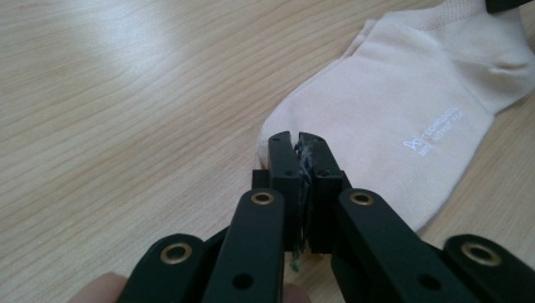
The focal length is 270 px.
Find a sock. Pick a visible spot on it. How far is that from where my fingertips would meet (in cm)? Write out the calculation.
Where the fingertips would meet: pixel (290, 169), depth ≈ 11.4 cm
Sock: pixel (401, 104), depth ≈ 14.1 cm
Forward = object depth − fingertip depth = 14.1 − 11.4 = 2.7 cm
Right of the fingertips ≈ 6.0 cm
Down from the fingertips ≈ -3.2 cm
Straight-line distance = √(forward² + right² + down²) = √(2.7² + 6.0² + (-3.2)²) = 7.3 cm
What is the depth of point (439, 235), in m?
0.120
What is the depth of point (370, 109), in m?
0.137
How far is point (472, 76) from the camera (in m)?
0.165
